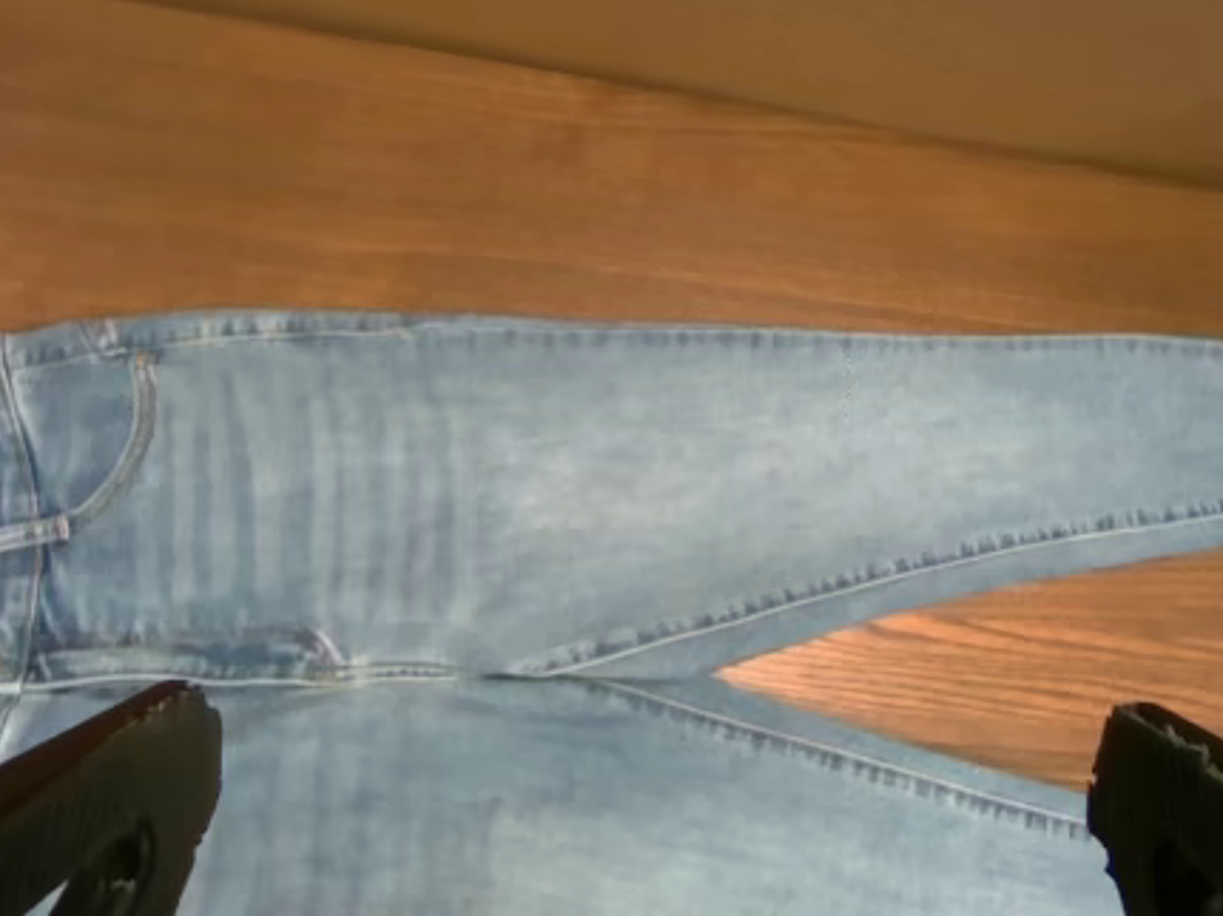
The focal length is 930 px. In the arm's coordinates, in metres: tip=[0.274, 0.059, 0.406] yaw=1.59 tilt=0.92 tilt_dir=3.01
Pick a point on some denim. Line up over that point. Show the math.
Denim: pixel (436, 527)
Where the gripper would land: (491, 820)
Gap right in the image ≈ -0.044 m
Gap up in the image ≈ 0.150 m
Image right, in the arm's axes = (cos(yaw), sin(yaw)) = (cos(1.59), sin(1.59)) = (-0.019, 1.000)
Image up, in the arm's axes = (-sin(yaw), cos(yaw)) = (-1.000, -0.019)
Move = gap right × image right + gap up × image up = -0.044 × (-0.019, 1.000) + 0.150 × (-1.000, -0.019) = (-0.149, -0.047) m
Target = tip + move = (0.274, 0.059) + (-0.149, -0.047) = (0.125, 0.012) m
Distance to move = √((-0.149)² + (-0.047)²) = 0.156 m
Already lined up (within 0.02 m)? 0.156 ≥ 0.02, so no
